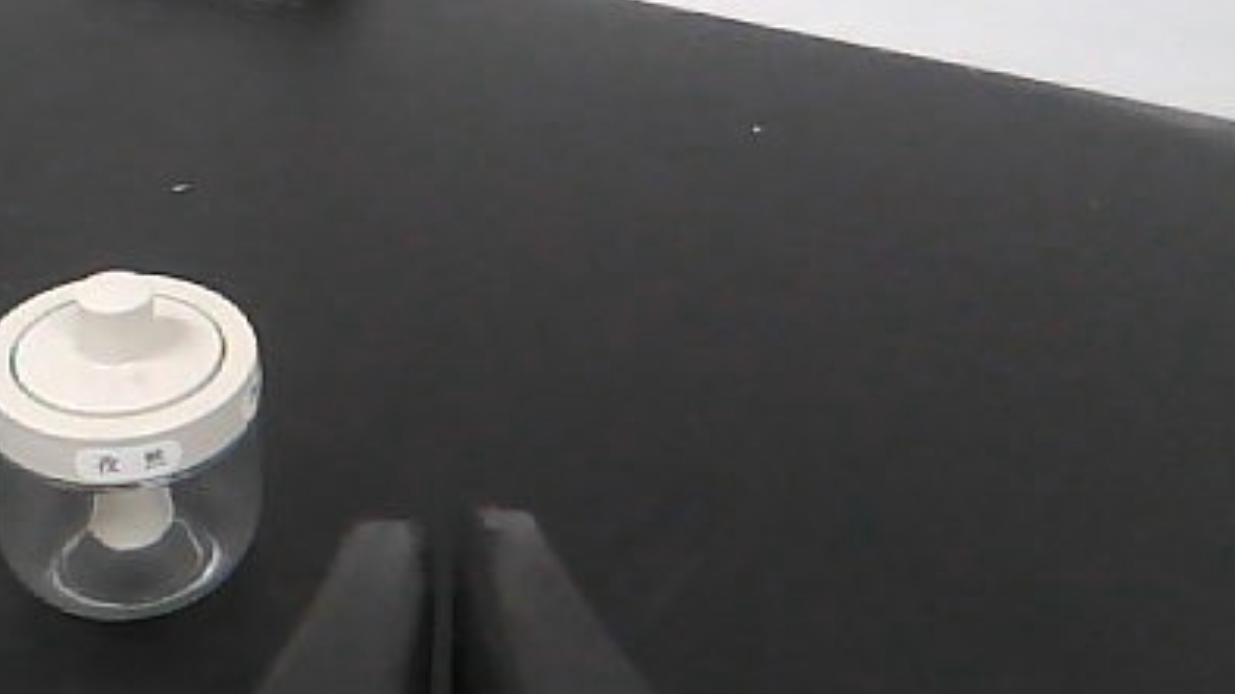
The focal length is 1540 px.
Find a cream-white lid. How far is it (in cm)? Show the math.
Location: (117, 376)
Opposite edges: (118, 273), (118, 482)
Apparent size = 482 - 273 = 209 px
Physical size: about 6.0 cm
Depth = focal length * physical size / apparent size = 1540 * 6.0 / 209 = 44.2 cm
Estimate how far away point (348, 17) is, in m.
0.850
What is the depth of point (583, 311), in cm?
62.1
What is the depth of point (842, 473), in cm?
54.4
